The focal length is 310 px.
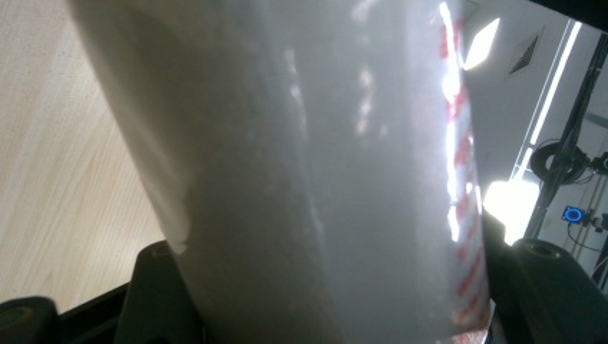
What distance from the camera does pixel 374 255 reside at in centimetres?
5.9

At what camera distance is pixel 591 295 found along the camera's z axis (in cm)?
6.1

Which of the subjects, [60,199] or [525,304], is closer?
[525,304]

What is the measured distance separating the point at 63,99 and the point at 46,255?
0.434 ft

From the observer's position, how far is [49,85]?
0.617 feet

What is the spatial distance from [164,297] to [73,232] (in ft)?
0.882

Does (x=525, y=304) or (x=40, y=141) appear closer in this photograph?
(x=525, y=304)

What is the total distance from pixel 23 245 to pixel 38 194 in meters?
0.041

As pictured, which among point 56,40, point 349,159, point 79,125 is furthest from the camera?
point 79,125

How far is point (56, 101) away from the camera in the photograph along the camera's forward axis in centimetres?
19.7

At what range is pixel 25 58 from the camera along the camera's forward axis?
16.7cm

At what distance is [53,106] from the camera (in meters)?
0.197

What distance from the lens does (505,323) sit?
0.218ft

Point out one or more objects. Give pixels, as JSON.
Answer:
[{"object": "bag", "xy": [309, 178]}]

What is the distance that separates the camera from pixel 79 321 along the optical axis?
0.225ft

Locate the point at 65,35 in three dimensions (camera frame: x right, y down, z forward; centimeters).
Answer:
(-14.2, -8.2, 18.4)

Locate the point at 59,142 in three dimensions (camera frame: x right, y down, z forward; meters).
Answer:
(-0.168, -0.020, 0.213)

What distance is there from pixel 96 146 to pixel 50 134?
0.050 metres
